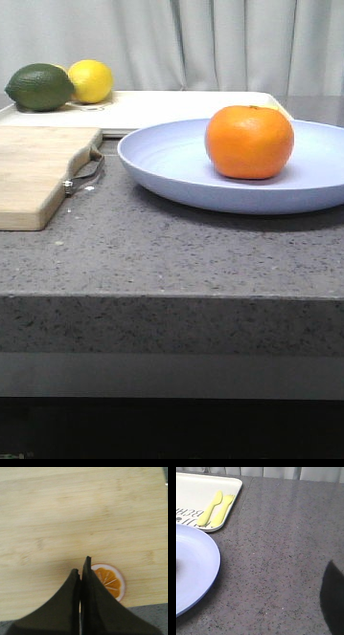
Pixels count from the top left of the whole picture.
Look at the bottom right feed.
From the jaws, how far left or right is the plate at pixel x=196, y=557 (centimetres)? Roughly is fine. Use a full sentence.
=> The left/right gap between the gripper fingers and the plate at pixel x=196, y=557 measures 8 centimetres left.
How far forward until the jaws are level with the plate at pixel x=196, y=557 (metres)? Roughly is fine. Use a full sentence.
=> The gripper's remaining advance to be level with the plate at pixel x=196, y=557 is 0.27 metres.
